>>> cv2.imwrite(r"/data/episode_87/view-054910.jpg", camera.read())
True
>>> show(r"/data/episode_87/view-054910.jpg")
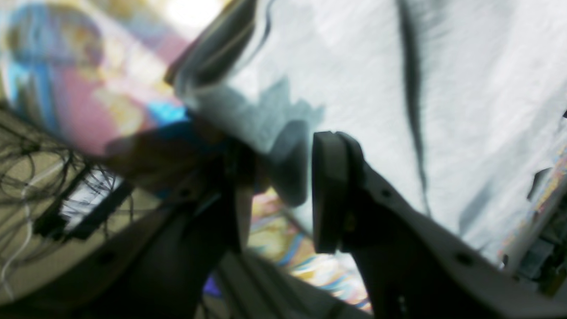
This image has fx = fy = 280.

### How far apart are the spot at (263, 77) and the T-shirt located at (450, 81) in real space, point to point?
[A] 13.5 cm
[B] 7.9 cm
[A] 13.5 cm

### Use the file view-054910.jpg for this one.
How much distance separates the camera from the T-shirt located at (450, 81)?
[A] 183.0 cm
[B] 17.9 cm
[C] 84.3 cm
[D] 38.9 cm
[B] 17.9 cm

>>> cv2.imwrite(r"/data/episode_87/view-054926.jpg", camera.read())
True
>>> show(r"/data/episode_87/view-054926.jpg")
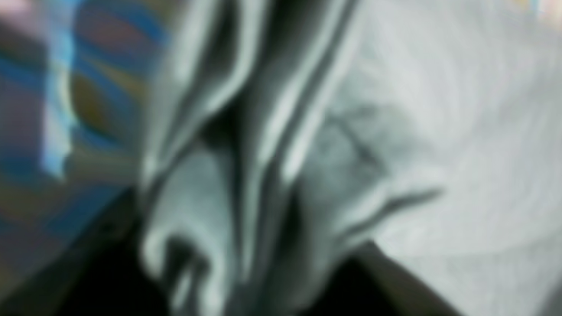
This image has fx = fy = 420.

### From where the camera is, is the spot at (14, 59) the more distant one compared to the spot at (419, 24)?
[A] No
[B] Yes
[A] No

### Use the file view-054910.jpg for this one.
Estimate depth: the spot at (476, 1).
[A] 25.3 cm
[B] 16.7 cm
[B] 16.7 cm

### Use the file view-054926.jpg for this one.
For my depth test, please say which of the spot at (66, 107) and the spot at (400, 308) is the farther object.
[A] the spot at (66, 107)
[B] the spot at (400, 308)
[A] the spot at (66, 107)

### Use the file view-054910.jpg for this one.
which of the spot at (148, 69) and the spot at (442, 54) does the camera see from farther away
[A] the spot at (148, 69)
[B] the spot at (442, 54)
[B] the spot at (442, 54)

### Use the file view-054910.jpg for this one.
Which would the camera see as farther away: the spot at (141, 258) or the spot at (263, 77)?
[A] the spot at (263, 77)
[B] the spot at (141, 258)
[A] the spot at (263, 77)

